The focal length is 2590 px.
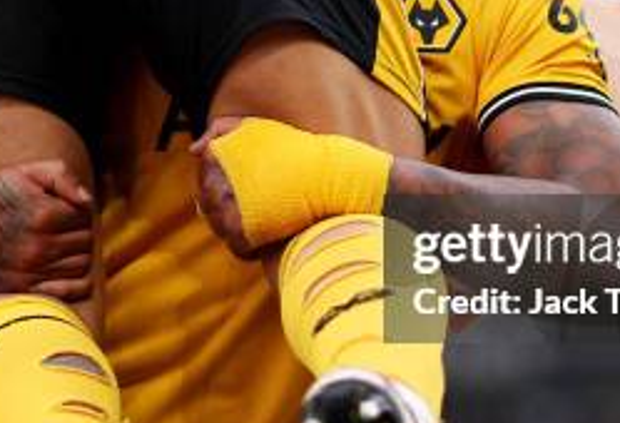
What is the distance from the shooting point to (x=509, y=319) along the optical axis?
13.7 feet

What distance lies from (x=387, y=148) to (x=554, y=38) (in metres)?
0.62

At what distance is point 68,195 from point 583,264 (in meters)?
0.81

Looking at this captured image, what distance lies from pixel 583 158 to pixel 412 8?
425mm

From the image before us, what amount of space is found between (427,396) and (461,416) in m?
19.6

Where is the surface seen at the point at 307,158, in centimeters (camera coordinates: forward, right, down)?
(337, 0, -7)

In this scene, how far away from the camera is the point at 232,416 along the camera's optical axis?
12.4 ft

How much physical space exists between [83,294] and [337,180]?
1.41 feet

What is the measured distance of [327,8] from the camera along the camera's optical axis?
136 inches

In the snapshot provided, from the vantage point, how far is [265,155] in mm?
3367

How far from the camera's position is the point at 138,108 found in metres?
3.74

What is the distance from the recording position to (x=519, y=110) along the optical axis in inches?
156

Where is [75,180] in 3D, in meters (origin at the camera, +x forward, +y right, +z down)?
(3.50, -0.32, -0.04)

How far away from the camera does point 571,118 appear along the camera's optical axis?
393 cm

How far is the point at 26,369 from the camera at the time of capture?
10.9 feet

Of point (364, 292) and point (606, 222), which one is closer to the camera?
point (364, 292)

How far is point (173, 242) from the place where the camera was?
375 cm

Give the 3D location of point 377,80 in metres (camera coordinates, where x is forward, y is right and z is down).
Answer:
(3.53, 0.09, -0.18)

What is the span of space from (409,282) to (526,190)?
48cm
